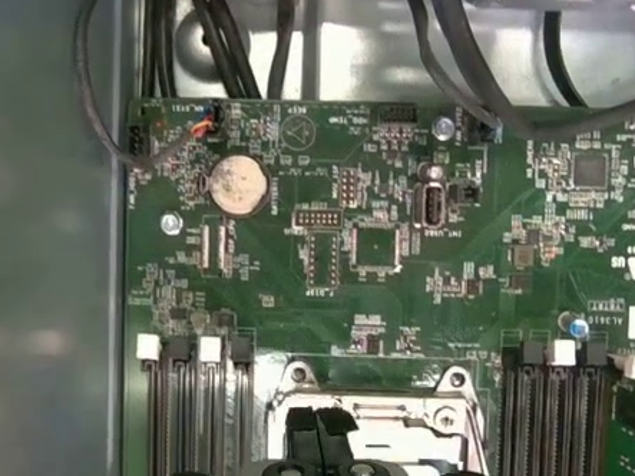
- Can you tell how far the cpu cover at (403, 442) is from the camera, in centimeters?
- 19.9cm
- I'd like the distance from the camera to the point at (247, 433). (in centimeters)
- 20.2cm
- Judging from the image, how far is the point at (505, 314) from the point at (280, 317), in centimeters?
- 7.9cm
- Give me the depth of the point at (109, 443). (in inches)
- 7.7in
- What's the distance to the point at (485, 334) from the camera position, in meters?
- 0.205m
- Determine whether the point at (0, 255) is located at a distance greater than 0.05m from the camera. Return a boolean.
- true
